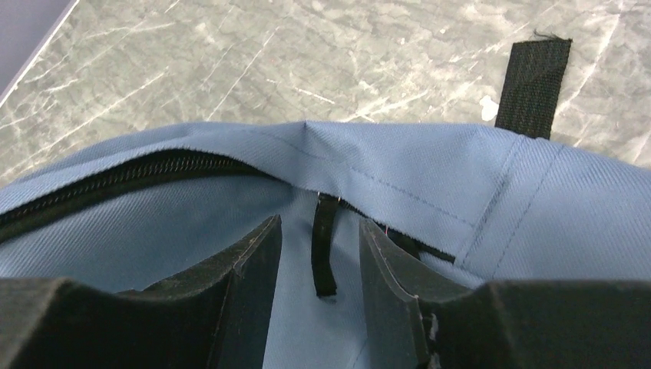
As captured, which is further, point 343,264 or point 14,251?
point 343,264

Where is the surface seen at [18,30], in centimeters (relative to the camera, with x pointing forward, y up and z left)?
(32.3, 14.9, 30.6)

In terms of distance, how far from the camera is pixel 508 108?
0.554 feet

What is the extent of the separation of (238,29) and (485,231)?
203 mm

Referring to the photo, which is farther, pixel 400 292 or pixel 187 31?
pixel 187 31

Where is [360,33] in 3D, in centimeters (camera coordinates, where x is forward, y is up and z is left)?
(20.1, 9.0, -1.7)

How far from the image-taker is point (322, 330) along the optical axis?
16.8 cm

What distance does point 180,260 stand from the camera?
5.81 inches

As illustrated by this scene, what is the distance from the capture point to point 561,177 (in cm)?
13.3

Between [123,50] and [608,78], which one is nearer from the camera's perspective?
[608,78]

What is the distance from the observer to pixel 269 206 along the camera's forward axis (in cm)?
17.6

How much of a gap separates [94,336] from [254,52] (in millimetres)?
215

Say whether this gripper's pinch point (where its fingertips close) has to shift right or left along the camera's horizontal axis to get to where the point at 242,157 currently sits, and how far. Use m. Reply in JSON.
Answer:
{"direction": "left", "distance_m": 0.033}

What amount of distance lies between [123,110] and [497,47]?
261mm

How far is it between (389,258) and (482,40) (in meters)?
0.144

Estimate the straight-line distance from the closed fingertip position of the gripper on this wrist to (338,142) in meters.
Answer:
0.041

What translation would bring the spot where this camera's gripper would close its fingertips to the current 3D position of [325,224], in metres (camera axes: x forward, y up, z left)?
(0.024, -0.003, -0.002)

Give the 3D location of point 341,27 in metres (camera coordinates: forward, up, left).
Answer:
(0.206, 0.096, -0.006)

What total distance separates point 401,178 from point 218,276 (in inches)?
3.80

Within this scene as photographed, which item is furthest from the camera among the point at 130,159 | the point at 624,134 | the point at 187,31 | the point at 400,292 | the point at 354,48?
the point at 187,31

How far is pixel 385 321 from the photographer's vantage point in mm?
72

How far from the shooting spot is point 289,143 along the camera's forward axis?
0.530ft

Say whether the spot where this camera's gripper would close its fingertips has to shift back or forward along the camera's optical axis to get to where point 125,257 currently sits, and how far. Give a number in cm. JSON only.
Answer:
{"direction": "back", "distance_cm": 2.0}

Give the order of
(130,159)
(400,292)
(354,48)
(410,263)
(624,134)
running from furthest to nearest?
(354,48) > (624,134) > (130,159) > (410,263) > (400,292)

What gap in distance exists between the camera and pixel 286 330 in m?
0.169

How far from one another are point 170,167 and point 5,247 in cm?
5.6

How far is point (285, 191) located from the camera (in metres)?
0.179
